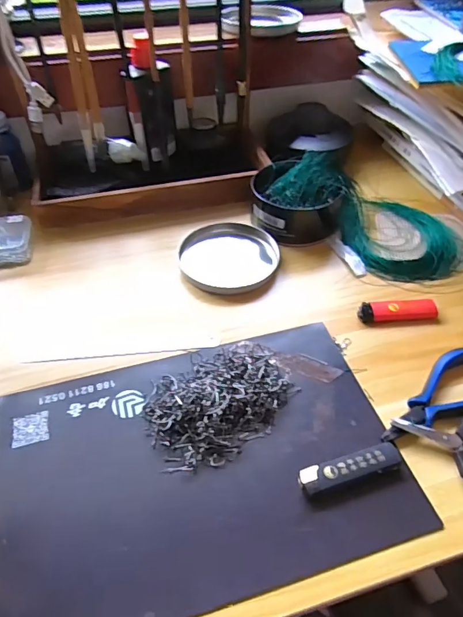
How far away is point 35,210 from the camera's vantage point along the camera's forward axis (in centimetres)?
52.8

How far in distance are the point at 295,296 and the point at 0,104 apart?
1.481 ft

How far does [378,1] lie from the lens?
0.572 m

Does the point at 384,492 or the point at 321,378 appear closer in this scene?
the point at 384,492

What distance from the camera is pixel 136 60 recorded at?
53.9cm

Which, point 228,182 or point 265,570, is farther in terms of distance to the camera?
point 228,182

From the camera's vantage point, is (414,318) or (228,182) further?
(228,182)

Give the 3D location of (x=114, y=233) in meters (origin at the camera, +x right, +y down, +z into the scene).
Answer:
(-0.148, -0.094, 0.570)

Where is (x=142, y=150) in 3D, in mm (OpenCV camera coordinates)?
(-114, -203, 580)

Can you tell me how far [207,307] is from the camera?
46.9 centimetres

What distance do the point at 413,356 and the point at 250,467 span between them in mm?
189

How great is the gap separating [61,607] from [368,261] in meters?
0.418

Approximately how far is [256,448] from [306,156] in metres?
0.361

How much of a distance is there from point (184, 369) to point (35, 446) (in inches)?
5.25

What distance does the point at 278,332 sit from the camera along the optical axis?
1.440ft

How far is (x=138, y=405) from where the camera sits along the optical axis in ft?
1.246

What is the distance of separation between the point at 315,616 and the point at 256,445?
31.5 cm

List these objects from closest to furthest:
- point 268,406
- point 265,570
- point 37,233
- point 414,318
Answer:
point 265,570 → point 268,406 → point 414,318 → point 37,233

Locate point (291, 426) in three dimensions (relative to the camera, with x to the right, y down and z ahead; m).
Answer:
(0.049, 0.096, 0.367)

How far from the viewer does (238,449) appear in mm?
351

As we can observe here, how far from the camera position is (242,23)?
1.714 ft

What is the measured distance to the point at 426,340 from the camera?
1.417ft

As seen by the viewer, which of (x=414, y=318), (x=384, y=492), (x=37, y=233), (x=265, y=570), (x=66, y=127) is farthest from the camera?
(x=66, y=127)
